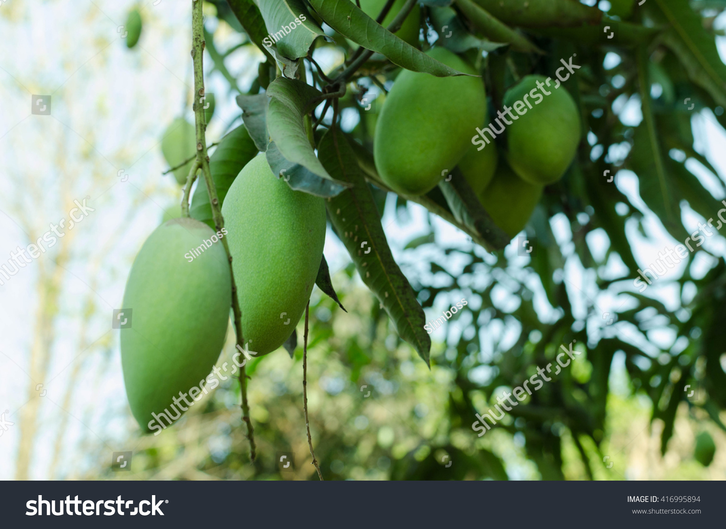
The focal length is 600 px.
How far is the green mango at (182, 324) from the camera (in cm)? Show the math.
Edge pixels: (189, 218), (154, 431)
Physical size ~ 13.9 cm
Apparent size = sqrt((189 - 154)**2 + (431 - 218)**2) = 216 px
Depth = focal length * physical size / apparent size = 600 * 13.9 / 216 = 38.6 cm
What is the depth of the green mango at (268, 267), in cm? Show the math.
Edge pixels: (256, 155), (287, 339)
Physical size ~ 14.8 cm
Apparent size = sqrt((287 - 256)**2 + (339 - 155)**2) = 187 px
Depth = focal length * physical size / apparent size = 600 * 14.8 / 187 = 47.5 cm
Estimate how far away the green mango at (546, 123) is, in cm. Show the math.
Edge pixels: (541, 76), (541, 184)
Physical size ~ 16.1 cm
Apparent size = 184 - 76 = 108 px
Depth = focal length * physical size / apparent size = 600 * 16.1 / 108 = 89.4 cm
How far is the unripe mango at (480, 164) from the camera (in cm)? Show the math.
Edge pixels: (475, 145), (475, 194)
Physical size ~ 7.4 cm
Apparent size = 194 - 145 = 49 px
Depth = focal length * physical size / apparent size = 600 * 7.4 / 49 = 90.6 cm
